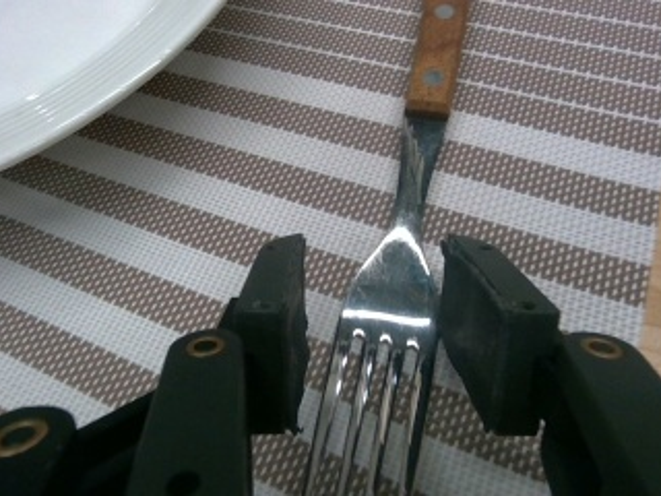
the spot at pixel (29, 315) range from camera = 12.3cm
the fork at (391, 311) range from camera = 9.5cm
the spot at pixel (209, 201) range from camera = 13.2cm
